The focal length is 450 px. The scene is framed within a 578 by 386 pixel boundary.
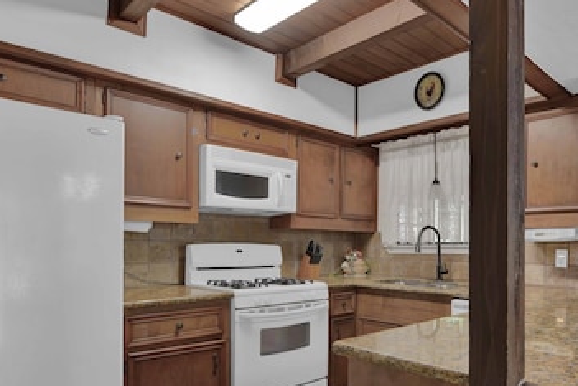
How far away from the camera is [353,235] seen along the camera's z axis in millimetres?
4177

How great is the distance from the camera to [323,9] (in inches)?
112

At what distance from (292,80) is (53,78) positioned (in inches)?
61.0

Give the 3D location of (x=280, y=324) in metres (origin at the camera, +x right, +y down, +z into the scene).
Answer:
(-0.04, 0.83, 2.79)

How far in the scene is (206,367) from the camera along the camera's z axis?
8.29 ft

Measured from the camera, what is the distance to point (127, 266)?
9.47 ft

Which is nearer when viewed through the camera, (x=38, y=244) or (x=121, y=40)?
(x=38, y=244)

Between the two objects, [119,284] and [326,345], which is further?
[326,345]

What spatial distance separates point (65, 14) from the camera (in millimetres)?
2659

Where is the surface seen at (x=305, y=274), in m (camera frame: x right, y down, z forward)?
(0.15, 0.67, 3.57)

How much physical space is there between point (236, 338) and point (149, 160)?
114 cm

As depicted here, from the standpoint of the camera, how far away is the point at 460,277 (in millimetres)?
3333

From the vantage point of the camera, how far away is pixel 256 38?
3.28 m

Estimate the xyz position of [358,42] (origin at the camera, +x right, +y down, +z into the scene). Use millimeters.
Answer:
(448, -904, 2887)

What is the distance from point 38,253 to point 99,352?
0.50 m

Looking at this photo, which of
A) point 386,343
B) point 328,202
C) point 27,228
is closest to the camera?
point 386,343

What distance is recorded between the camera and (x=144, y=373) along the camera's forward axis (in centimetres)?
232

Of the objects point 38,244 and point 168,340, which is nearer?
point 38,244

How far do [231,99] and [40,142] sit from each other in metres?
1.34

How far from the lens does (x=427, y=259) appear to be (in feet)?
11.7

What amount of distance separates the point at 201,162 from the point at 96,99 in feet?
2.10

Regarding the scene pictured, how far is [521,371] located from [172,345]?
2.02 metres

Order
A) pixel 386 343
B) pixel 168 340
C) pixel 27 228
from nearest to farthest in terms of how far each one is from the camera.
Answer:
pixel 386 343, pixel 27 228, pixel 168 340
